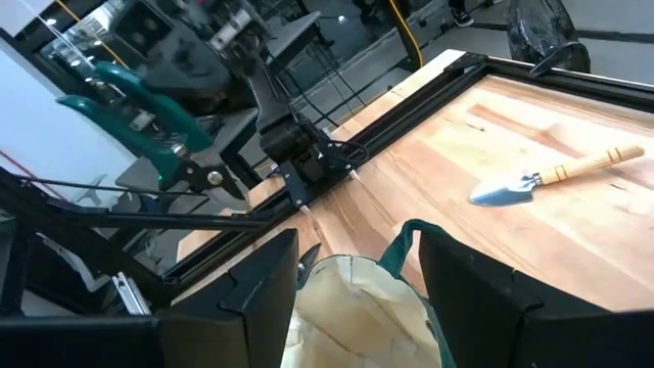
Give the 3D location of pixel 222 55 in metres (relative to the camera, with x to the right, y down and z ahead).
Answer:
(-0.104, -0.120, 0.307)

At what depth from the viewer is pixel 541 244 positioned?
34.2cm

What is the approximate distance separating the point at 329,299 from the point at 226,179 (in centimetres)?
15.1

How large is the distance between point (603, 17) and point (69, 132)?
404.0 centimetres

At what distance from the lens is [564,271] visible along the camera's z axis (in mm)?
313

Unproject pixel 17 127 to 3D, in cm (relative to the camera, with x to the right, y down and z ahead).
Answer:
(-249.2, -44.5, 258.1)

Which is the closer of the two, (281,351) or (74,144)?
(281,351)

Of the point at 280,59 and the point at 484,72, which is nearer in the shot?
the point at 484,72

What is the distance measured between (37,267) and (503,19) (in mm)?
3859

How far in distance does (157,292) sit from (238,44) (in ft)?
1.625

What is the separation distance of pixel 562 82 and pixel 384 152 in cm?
28.5

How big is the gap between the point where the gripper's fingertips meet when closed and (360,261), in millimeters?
151

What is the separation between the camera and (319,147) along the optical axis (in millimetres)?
601

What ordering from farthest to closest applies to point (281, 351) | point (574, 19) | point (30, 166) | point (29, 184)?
point (30, 166), point (574, 19), point (29, 184), point (281, 351)

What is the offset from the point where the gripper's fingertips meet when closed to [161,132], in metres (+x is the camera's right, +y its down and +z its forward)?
(-0.160, -0.063, 0.177)

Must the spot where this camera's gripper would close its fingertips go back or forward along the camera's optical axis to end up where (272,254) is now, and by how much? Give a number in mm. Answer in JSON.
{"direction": "back", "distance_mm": 25}

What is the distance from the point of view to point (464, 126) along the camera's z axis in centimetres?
54.3

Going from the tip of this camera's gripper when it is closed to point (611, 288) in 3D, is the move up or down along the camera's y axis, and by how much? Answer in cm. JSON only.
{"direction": "down", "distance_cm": 7.3}

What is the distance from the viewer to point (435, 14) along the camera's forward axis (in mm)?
3294

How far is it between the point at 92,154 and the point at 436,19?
3.464m

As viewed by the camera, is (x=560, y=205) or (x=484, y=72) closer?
(x=560, y=205)

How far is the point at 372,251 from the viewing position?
0.457 m

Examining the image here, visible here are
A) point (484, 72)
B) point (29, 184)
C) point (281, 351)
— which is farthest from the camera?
point (484, 72)

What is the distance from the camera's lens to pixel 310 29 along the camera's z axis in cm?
125.0

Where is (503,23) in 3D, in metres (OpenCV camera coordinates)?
(1.357, -1.283, 2.616)

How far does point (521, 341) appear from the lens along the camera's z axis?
0.195 ft

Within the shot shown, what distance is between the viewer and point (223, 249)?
623mm
